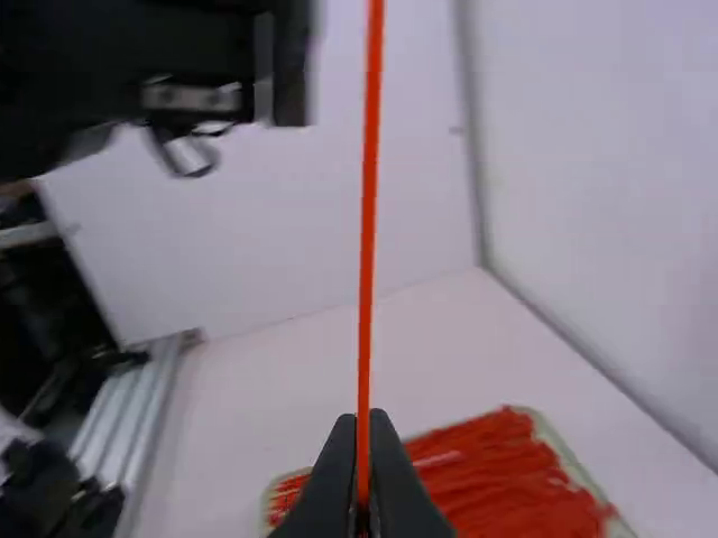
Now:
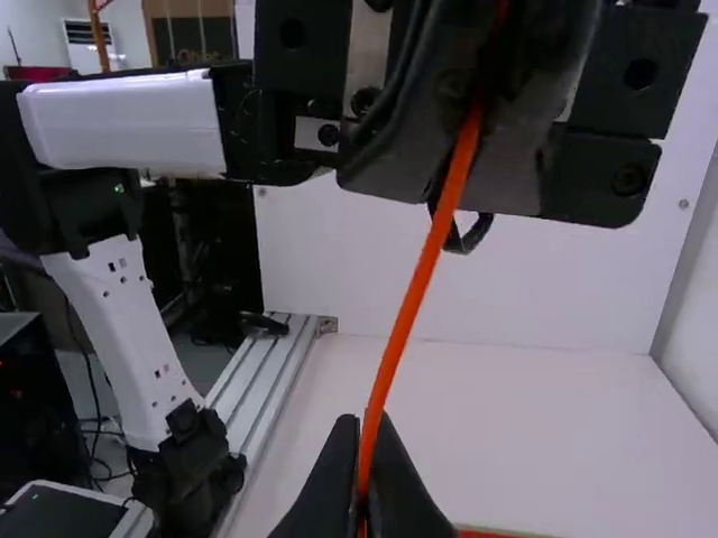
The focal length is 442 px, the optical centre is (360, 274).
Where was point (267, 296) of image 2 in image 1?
[120, 331]
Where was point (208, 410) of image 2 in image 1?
[46, 445]
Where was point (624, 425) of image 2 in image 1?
[467, 327]
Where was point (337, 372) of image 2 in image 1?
[210, 377]
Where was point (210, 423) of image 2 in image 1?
[51, 458]
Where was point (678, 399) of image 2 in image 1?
[505, 292]
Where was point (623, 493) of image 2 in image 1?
[471, 379]
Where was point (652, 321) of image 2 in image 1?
[471, 236]
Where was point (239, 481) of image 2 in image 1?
[120, 509]
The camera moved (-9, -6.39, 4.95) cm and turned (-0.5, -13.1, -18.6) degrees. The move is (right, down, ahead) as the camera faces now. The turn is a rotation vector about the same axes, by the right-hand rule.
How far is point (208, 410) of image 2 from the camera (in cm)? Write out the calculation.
Match in image 1: (46, 445)
Lens distortion: small
With the camera's turn undone = (46, 445) rotated by (0.5, 13.1, 18.6) degrees = (147, 339)
Shift in y = 339 - 410 = -71 px
Pixels from centre = 339 - 274 = 65 px
Depth = (focal length * move down - pixels from centre * move ahead) / shift = (442 * (-6.39) - 65 * 4.95) / (-71) = (-2824.38 - 321.75) / (-71) = -3146.13 / (-71) = 44.3 cm
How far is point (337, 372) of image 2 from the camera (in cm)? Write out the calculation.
Match in image 1: (210, 377)
Lens distortion: small
With the camera's turn undone = (210, 377) rotated by (0.5, 13.1, 18.6) degrees = (292, 333)
Shift in x = 292 - 337 = -45 px
Pixels from centre = 292 - 360 = -68 px
Depth = (focal length * move right - pixels from centre * move ahead) / shift = (442 * (-9) - (-68) * 4.95) / (-45) = (-3978 - (-336.6)) / (-45) = -3641.4 / (-45) = 80.9 cm
